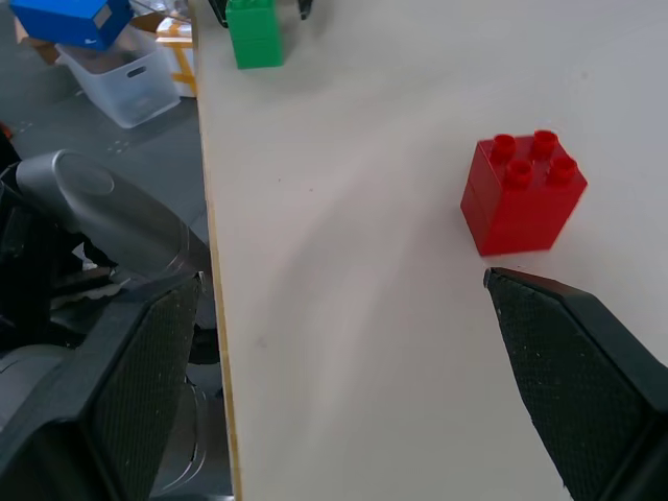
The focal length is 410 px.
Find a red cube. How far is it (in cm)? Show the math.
Location: (525, 185)
Edges: (463, 197), (586, 186)
Apparent size = √((586 - 463)² + (197 - 186)²) = 123 px
Actual size ≈ 4.9 cm
Distance = focal length · actual size / apparent size = 410 · 4.9 / 123 = 16.3 cm
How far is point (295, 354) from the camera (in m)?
0.16
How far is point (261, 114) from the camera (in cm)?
25.5
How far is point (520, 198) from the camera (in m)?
0.15
